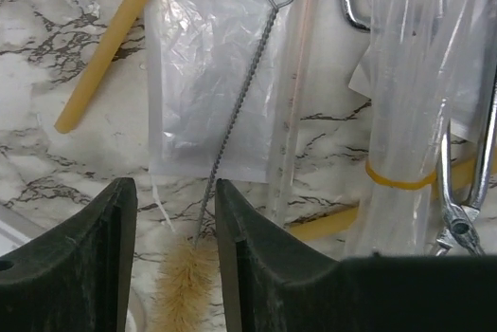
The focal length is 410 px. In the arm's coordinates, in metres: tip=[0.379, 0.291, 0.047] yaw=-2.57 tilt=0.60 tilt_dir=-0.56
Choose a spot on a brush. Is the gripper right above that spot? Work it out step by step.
Brush: at (238, 110)
Going straight down, the gripper lands at: (194, 159)
Gap right in the image ~ 0.017 m
Gap up in the image ~ 0.023 m
Image right, in the arm's axes = (cos(yaw), sin(yaw)) = (cos(-2.57), sin(-2.57)) = (-0.841, -0.541)
Image up, in the arm's axes = (-sin(yaw), cos(yaw)) = (0.541, -0.841)
Move = gap right * image right + gap up * image up = 0.017 * (-0.841, -0.541) + 0.023 * (0.541, -0.841) = (-0.002, -0.029) m
Goal = tip + move = (0.379, 0.291) + (-0.002, -0.029) = (0.377, 0.262) m
Length of the move = sqrt((-0.002)**2 + (-0.029)**2) = 0.029 m
Lined up (within 0.02 m)? 0.029 >= 0.02, so no
